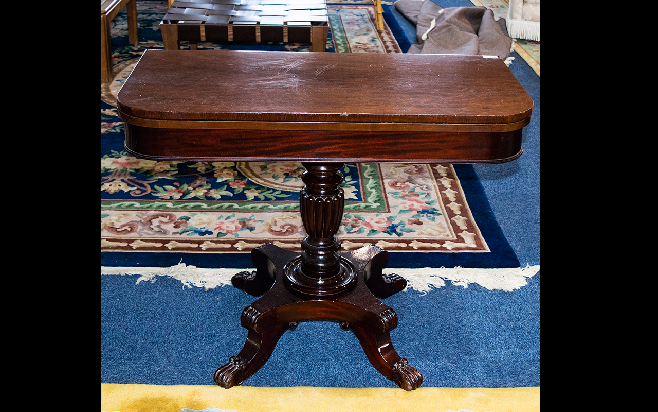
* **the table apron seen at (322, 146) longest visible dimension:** 85.1 cm
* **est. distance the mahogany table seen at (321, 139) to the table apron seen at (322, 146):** 1.8 cm
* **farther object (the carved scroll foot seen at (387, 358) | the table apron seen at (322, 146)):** the carved scroll foot
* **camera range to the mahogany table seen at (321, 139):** 198.8 cm
